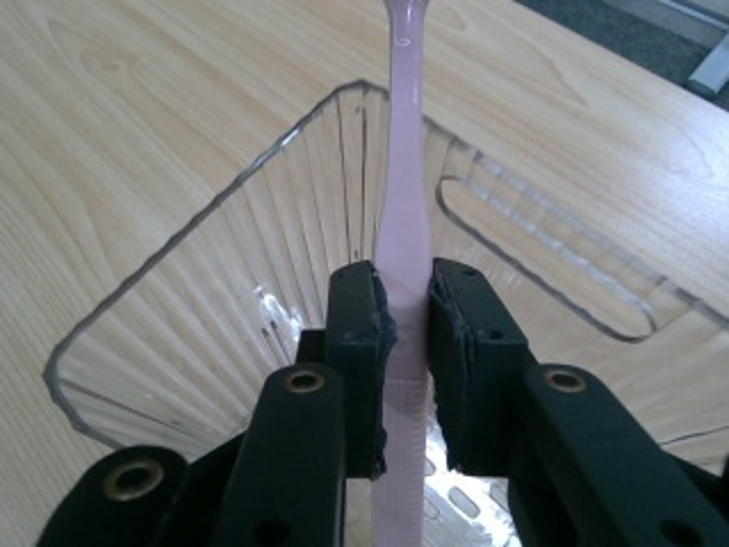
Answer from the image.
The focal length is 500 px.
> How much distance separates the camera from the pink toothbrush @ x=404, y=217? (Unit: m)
Estimated at 0.092 metres.
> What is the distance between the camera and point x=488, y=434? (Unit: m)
Maybe 0.078 metres.
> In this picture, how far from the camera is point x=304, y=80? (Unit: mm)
The depth is 271 millimetres.
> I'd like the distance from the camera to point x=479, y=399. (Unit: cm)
Roughly 7.6 centimetres.
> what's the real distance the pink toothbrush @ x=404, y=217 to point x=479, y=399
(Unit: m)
Roughly 0.035 metres in a straight line.
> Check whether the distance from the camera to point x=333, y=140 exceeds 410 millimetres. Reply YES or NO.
NO
